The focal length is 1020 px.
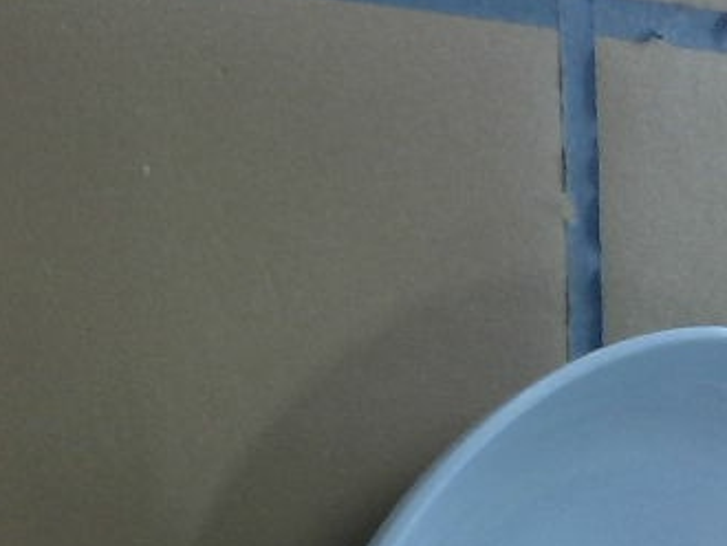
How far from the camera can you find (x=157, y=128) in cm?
18.3

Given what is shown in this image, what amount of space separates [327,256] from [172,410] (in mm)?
42

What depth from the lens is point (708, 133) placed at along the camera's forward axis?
0.246 metres

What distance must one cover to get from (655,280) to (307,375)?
0.090m

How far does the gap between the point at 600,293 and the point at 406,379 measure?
53 mm

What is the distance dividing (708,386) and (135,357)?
0.120 metres

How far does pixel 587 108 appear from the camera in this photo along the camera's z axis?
9.04 inches

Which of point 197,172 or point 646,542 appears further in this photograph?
point 646,542

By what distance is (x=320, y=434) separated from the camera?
192 mm

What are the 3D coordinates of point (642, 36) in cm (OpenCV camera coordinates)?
(6.3, -5.3, 23.9)

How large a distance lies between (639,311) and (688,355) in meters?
0.027

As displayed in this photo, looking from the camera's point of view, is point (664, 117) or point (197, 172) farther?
point (664, 117)

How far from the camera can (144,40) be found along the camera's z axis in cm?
18.3

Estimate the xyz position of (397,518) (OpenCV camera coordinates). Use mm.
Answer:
(6, 41, 169)

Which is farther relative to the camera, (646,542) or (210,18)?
(646,542)

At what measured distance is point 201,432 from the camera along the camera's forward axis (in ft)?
0.595

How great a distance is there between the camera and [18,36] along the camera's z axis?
17.3 cm

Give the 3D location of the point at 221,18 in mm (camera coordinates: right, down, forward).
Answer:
(-26, -46, 191)

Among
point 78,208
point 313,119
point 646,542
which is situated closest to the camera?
point 78,208

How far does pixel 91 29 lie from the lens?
0.179m

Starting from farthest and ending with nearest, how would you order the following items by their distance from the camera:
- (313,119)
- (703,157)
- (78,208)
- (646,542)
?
(703,157)
(646,542)
(313,119)
(78,208)

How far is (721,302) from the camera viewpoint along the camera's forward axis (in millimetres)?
245

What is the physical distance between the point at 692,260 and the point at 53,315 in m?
0.147
